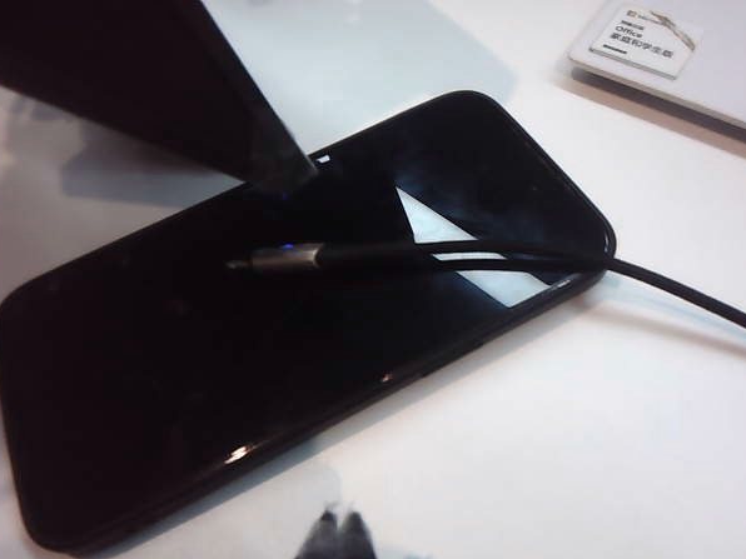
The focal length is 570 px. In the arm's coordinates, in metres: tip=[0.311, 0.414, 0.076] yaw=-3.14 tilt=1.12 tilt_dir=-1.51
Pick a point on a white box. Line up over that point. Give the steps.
White box: pixel (684, 51)
Spot straight below the gripper: (371, 556)
Offset right in the image ~ 0.103 m
Offset up in the image ~ 0.158 m
Image right, in the arm's axes = (cos(yaw), sin(yaw)) = (cos(-3.14), sin(-3.14)) = (-1.000, -0.002)
Image up, in the arm's axes = (-sin(yaw), cos(yaw)) = (0.002, -1.000)
Move = offset right * image right + offset up * image up = 0.103 * (-1.000, -0.002) + 0.158 * (0.002, -1.000) = (-0.103, -0.158) m
New position = tip + move = (0.311, 0.414) + (-0.103, -0.158) = (0.208, 0.256) m
Distance to move = sqrt((-0.103)**2 + (-0.158)**2) = 0.189 m
Lined up to begin with (within 0.02 m)? 0.189 >= 0.02, so no
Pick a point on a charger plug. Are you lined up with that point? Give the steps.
Charger plug: pixel (284, 259)
Spot straight below the gripper: (371, 556)
Offset right in the image ~ -0.023 m
Offset up in the image ~ 0.070 m
Image right, in the arm's axes = (cos(yaw), sin(yaw)) = (cos(-3.14), sin(-3.14)) = (-1.000, -0.002)
Image up, in the arm's axes = (-sin(yaw), cos(yaw)) = (0.002, -1.000)
Move = offset right * image right + offset up * image up = -0.023 * (-1.000, -0.002) + 0.070 * (0.002, -1.000) = (0.023, -0.070) m
New position = tip + move = (0.311, 0.414) + (0.023, -0.070) = (0.334, 0.344) m
Distance to move = sqrt(0.023**2 + (-0.070)**2) = 0.074 m
Lined up (within 0.02 m)? 0.074 >= 0.02, so no
